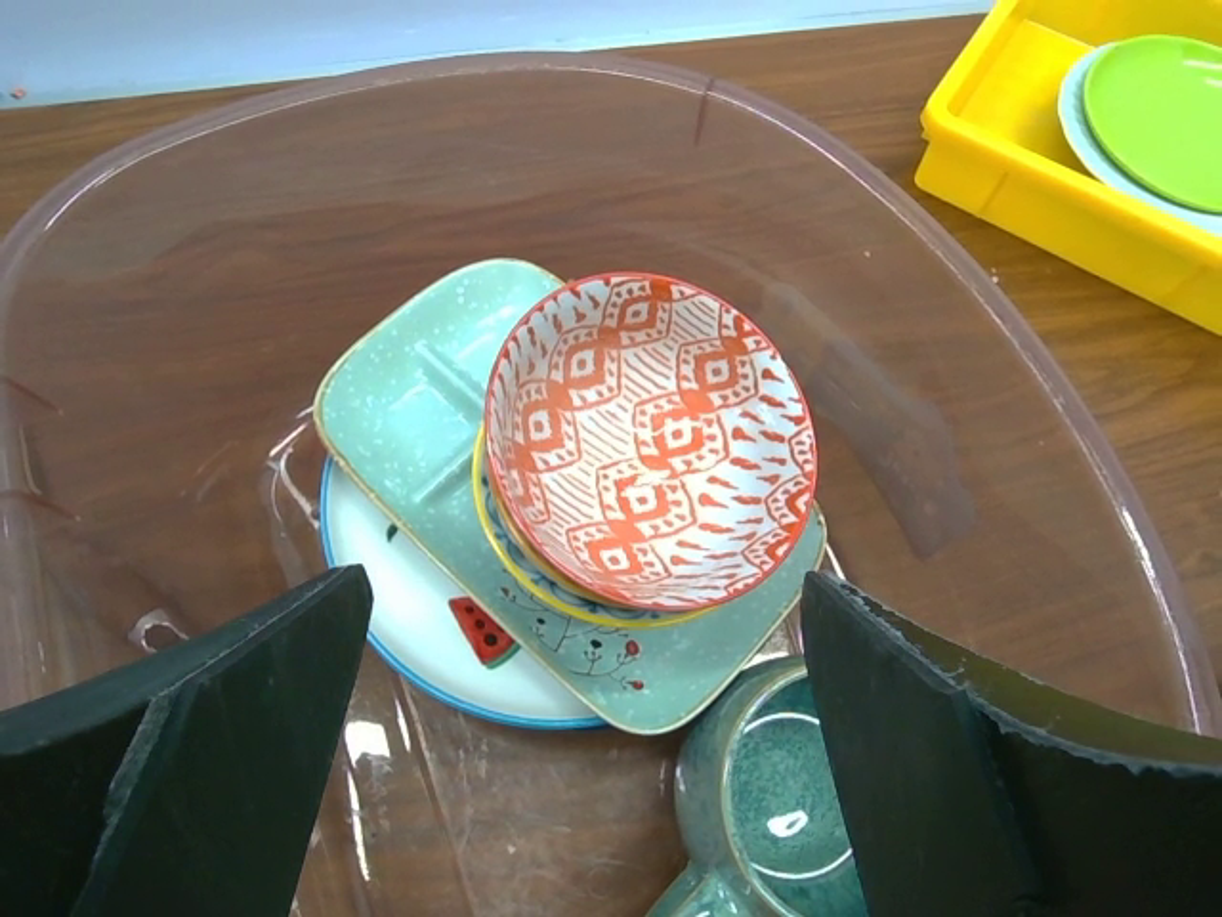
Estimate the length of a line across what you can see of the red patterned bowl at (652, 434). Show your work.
Real size ~ 11.4 cm
Edge pixels: (487, 442), (814, 442)
Apparent size = 814 - 487 = 327 px
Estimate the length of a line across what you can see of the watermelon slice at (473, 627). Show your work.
Real size ~ 3.3 cm
Edge pixels: (449, 603), (506, 660)
Apparent size = sqrt((506 - 449)**2 + (660 - 603)**2) = 81 px
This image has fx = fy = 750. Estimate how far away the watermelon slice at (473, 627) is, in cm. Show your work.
Depth = focal length * real size / apparent size = 750 * 3.3 / 81 = 30.6 cm
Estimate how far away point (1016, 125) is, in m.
0.531
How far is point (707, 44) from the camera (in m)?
0.553
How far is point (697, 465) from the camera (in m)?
0.293
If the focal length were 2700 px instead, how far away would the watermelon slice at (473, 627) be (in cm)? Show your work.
Depth = focal length * real size / apparent size = 2700 * 3.3 / 81 = 110.0 cm
